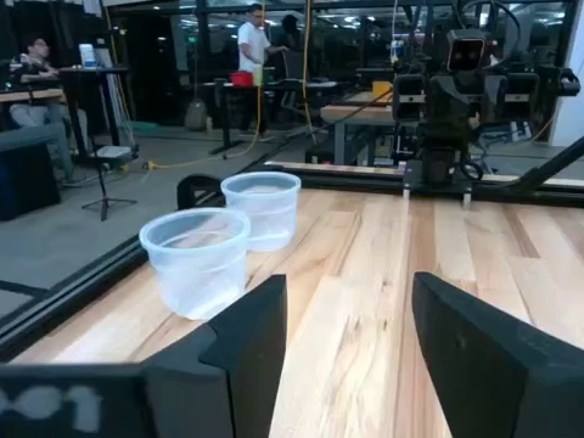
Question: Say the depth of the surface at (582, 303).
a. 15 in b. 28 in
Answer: a.

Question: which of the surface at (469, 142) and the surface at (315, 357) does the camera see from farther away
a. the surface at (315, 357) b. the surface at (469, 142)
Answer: b.

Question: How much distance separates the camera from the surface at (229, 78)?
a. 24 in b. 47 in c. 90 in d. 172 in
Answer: d.

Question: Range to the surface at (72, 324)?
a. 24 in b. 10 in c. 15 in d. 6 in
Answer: c.

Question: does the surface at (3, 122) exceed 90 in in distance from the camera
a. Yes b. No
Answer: a.

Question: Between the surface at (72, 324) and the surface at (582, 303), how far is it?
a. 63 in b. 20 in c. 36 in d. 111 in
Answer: b.

